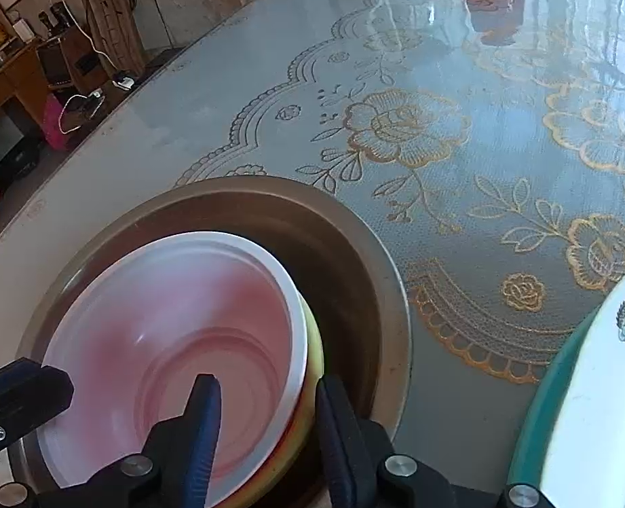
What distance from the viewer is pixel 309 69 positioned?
0.354m

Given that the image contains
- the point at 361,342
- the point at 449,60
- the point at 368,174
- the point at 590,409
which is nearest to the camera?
the point at 590,409

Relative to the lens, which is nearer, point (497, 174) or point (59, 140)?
point (497, 174)

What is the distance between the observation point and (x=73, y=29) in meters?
1.622

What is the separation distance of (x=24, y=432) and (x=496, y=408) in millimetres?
181

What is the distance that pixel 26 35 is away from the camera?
1917 mm

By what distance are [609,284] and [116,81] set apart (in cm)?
192.1

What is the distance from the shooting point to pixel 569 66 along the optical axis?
277 millimetres

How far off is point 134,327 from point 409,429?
128 millimetres

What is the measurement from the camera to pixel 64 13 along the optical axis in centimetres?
162.6

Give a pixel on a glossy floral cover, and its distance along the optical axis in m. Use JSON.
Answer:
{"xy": [514, 140], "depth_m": 0.238}

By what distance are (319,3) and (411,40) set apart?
19.2cm

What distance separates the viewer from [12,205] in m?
2.010

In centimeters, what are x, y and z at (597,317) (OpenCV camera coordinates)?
(8.9, 1.8, 10.6)

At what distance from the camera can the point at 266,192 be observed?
181 mm

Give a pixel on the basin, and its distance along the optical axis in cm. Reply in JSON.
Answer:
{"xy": [364, 276], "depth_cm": 14.4}

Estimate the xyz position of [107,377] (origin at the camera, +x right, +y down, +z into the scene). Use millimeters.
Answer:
(-90, 55, 163)

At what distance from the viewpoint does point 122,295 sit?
6.68 inches

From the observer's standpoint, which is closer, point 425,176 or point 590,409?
point 590,409

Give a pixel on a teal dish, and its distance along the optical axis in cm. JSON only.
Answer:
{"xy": [531, 426], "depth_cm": 13.0}
